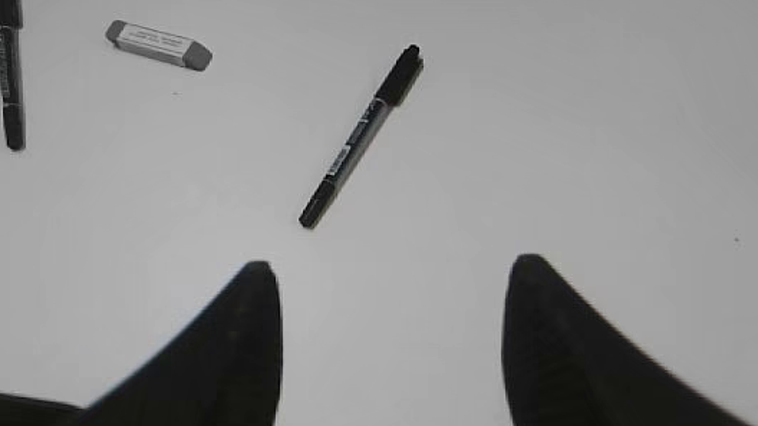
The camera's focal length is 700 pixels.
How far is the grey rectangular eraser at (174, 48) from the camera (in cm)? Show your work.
Real size ~ 6.7 cm
Edge pixels: (106, 31), (212, 59)
Size in pixels = sqrt((212 - 106)**2 + (59 - 31)**2) = 110 px
Distance = focal length * real size / size in pixels = 700 * 6.7 / 110 = 42.6 cm
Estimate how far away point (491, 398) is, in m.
0.341
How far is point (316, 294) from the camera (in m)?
0.367
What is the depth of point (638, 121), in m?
0.428
